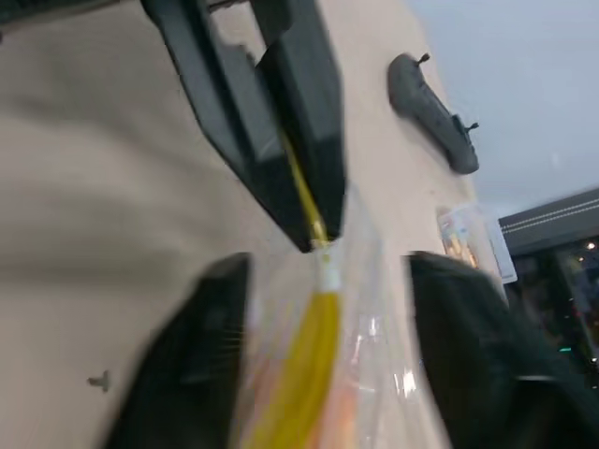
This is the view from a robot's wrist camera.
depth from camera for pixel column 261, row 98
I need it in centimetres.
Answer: I'd say 8.4 cm.
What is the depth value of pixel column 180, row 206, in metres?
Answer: The depth is 0.180 m.
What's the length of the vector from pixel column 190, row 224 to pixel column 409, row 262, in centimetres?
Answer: Approximately 11.9 cm.
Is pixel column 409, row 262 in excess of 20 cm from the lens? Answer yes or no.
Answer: No
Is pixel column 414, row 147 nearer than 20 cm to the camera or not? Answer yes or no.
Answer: No
